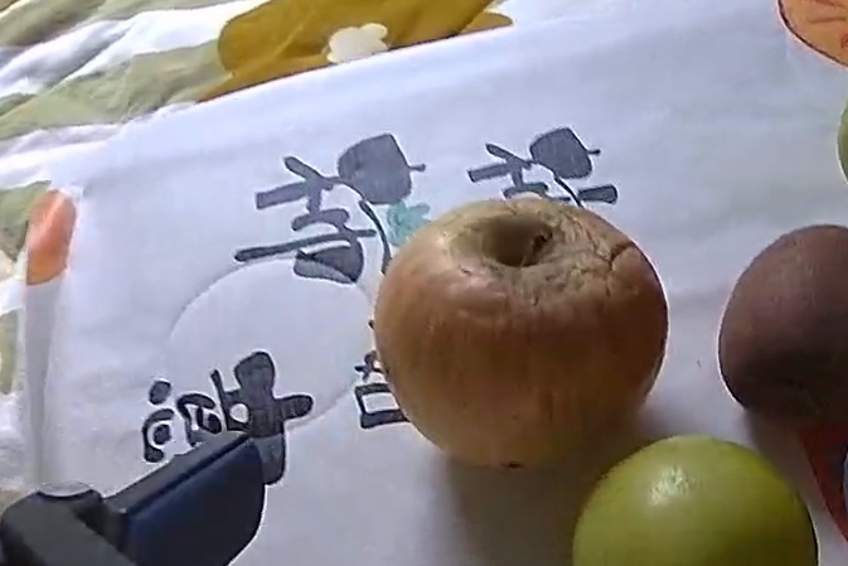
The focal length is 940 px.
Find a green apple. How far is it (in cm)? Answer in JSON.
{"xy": [693, 551], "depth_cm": 18.8}
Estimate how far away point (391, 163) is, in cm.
34.3
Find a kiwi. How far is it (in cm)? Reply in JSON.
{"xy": [810, 322], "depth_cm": 24.2}
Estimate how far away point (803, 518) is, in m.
0.201
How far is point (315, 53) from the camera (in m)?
0.726
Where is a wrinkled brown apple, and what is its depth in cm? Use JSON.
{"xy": [521, 332], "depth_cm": 21.1}
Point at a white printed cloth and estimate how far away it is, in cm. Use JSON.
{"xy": [572, 62], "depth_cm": 37.8}
